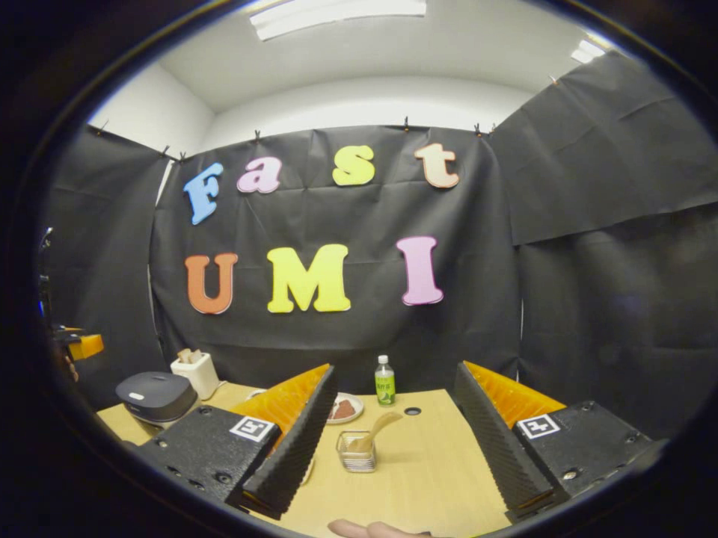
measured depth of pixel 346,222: 1026 mm.
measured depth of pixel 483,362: 874 mm.
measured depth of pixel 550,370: 635 mm.
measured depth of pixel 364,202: 1031 mm.
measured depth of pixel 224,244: 1031 mm.
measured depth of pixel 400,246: 965 mm.
